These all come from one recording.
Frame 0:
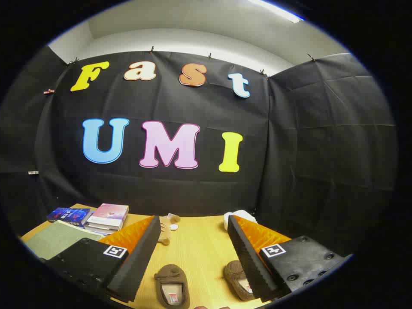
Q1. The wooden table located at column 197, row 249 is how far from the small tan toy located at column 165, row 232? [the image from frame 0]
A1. 16.0cm

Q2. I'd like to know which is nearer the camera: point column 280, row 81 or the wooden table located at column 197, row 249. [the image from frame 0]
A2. the wooden table located at column 197, row 249

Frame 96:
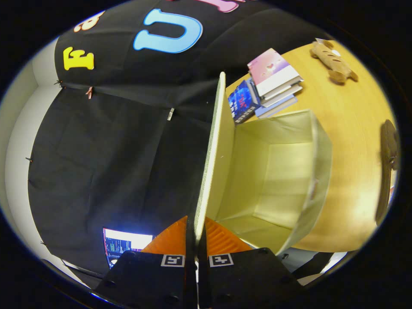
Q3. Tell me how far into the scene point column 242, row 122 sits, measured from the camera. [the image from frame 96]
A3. 57.9cm

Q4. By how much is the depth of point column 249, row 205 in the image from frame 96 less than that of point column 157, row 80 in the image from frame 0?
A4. 39.2cm

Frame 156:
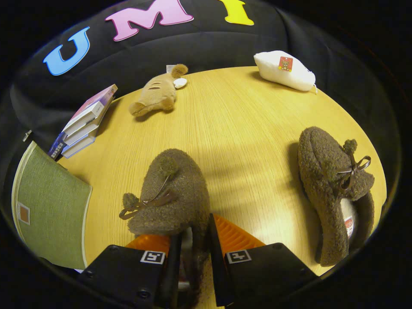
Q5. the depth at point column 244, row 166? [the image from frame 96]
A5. 36.7cm

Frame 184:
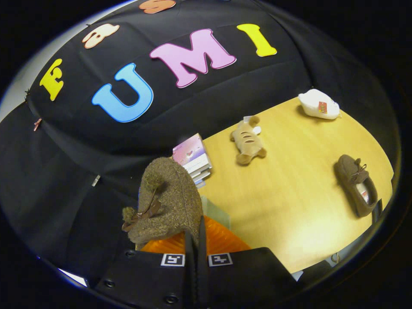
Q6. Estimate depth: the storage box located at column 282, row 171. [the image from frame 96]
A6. 36.7cm

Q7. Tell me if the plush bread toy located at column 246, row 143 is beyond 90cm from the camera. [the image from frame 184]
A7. no

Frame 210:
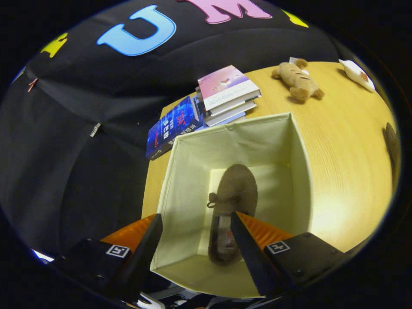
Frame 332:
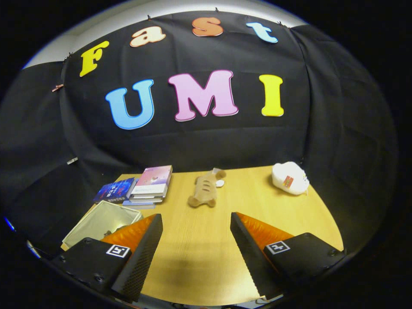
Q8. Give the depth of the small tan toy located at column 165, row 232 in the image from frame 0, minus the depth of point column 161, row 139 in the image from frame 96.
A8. -47.9cm

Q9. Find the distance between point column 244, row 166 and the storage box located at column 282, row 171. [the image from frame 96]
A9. 12.5cm

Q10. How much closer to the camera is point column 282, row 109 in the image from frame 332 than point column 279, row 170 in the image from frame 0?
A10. 19.5cm

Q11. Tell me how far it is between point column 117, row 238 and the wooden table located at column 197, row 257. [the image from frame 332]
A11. 37.3cm

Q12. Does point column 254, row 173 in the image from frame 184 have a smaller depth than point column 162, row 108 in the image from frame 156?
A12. no

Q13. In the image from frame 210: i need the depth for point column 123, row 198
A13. 71.8cm

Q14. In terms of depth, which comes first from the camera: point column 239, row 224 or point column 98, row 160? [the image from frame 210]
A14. point column 239, row 224

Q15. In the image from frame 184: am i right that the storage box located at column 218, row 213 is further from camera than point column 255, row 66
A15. no

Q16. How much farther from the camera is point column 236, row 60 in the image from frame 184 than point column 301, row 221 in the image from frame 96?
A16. 41.6cm

